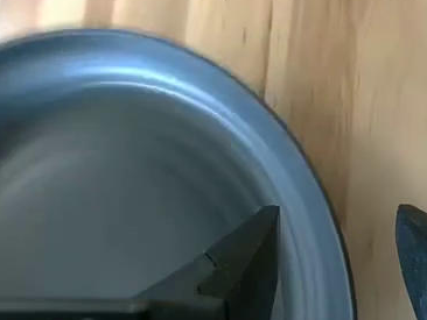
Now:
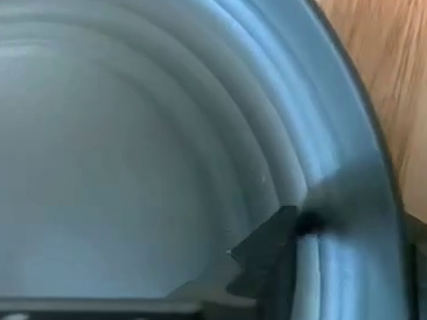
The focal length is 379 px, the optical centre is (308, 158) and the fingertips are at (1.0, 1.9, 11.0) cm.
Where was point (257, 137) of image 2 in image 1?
[247, 188]
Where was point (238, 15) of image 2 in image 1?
[226, 116]
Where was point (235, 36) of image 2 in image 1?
[226, 128]
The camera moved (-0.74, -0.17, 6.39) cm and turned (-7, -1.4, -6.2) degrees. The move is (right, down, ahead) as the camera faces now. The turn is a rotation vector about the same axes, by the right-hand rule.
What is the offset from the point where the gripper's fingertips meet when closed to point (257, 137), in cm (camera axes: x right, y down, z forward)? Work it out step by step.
Same point in image 1: (247, 188)
Lens distortion: small
With the camera's turn undone = (247, 188) rotated by (7, 1.4, 6.2) degrees = (256, 135)
Parallax in y = 135 − 137 = -2 px, too small to triangulate
Depth by eye ≈ 10.6 cm
Right of the camera = (x − centre x) × depth / focal length = (257 − 308) × 10.6 / 379 = -1.4 cm
Down from the camera = (y − centre y) × depth / focal length = (137 − 158) × 10.6 / 379 = -0.6 cm
From the fingertips = (right, down, depth) − fingertips = (-1.4, -0.6, 10.6) − (1.0, 1.9, 11.0) = (-2.4, -2.5, -0.4) cm
Between the fingers? no
